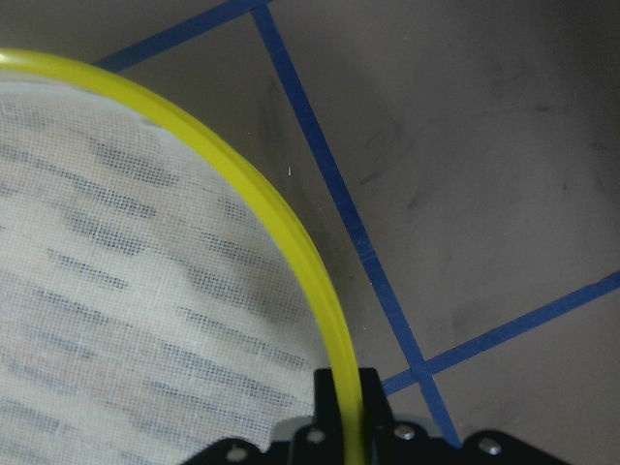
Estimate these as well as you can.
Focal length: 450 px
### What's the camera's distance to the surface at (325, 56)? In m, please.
Its depth is about 0.256 meters.

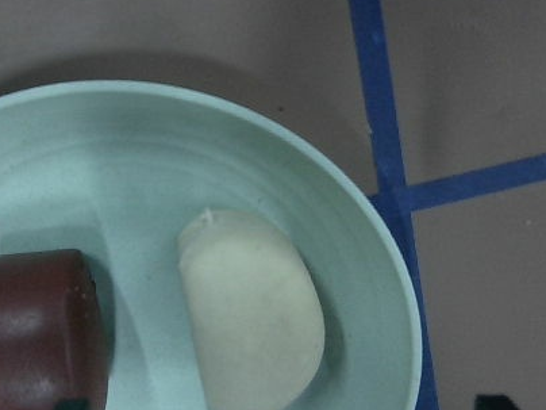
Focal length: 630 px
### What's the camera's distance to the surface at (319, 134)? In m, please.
Its depth is about 0.213 meters.

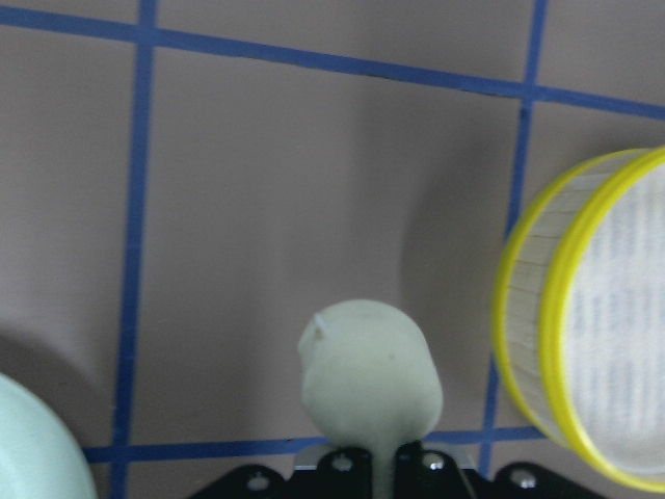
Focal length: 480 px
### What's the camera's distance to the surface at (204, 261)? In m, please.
Its depth is about 0.286 meters.

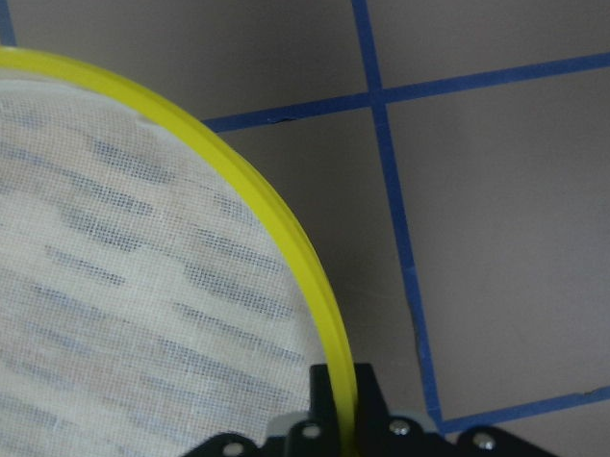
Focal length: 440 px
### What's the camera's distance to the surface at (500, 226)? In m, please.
Its depth is about 0.312 meters.

